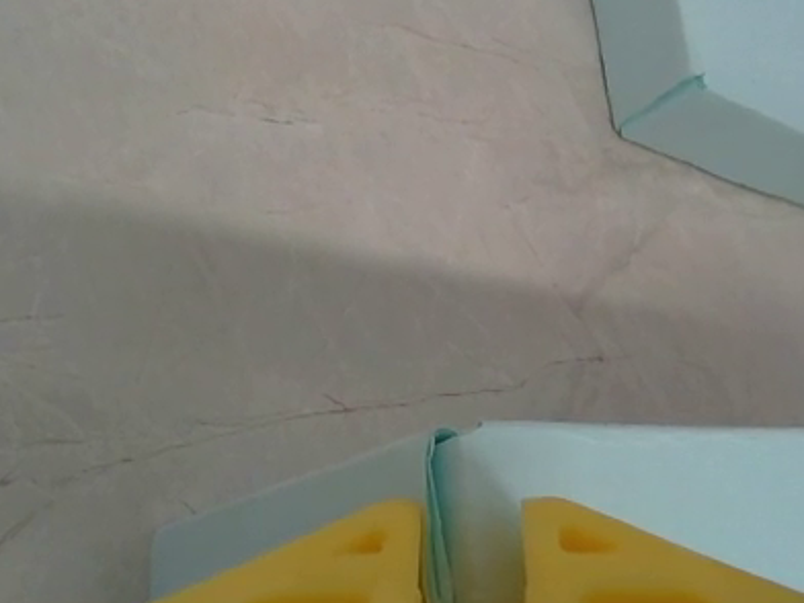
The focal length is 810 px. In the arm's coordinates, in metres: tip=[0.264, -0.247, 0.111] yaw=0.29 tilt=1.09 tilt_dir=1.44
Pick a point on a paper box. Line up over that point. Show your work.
Paper box: at (745, 519)
Spot straight below the gripper: (471, 547)
Error right in the picture ≈ 0.049 m
Error up in the picture ≈ 0.007 m
Picture right, in the arm's axes = (cos(yaw), sin(yaw)) = (cos(0.29), sin(0.29)) = (0.958, 0.286)
Picture up, in the arm's axes = (-sin(yaw), cos(yaw)) = (-0.286, 0.958)
Move = error right × picture right + error up × picture up = 0.049 × (0.958, 0.286) + 0.007 × (-0.286, 0.958) = (0.045, 0.021) m
Target = tip + move = (0.264, -0.247) + (0.045, 0.021) = (0.309, -0.226) m
Distance to move = √(0.045² + 0.021²) = 0.050 m
Already lined up (within 0.02 m)? 0.050 ≥ 0.02, so no
